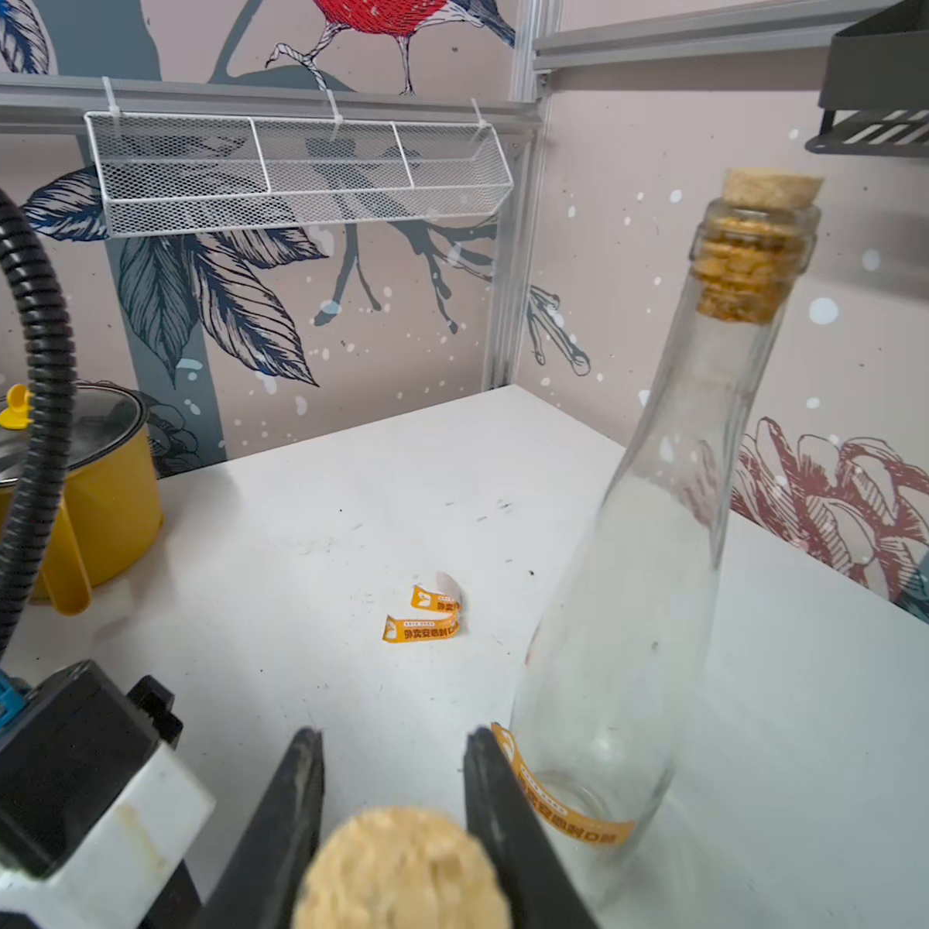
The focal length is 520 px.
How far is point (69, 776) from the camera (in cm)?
10.7
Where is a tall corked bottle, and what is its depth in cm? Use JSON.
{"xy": [601, 711], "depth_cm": 20.8}
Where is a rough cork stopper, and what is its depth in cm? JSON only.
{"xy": [400, 869], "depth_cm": 6.6}
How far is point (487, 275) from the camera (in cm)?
80.4
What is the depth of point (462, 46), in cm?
63.9
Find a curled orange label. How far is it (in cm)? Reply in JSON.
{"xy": [581, 827], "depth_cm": 23.4}
